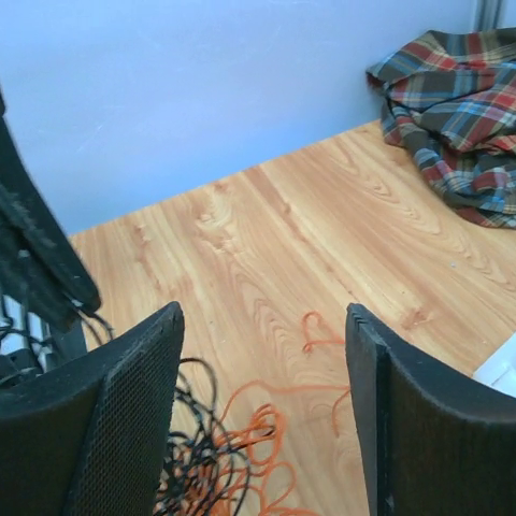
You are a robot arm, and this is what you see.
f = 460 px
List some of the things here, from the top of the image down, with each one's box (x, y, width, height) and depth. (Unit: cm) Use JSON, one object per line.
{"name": "orange string", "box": [184, 312, 166, 204], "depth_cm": 36.2}
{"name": "black string", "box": [154, 358, 98, 158], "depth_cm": 34.6}

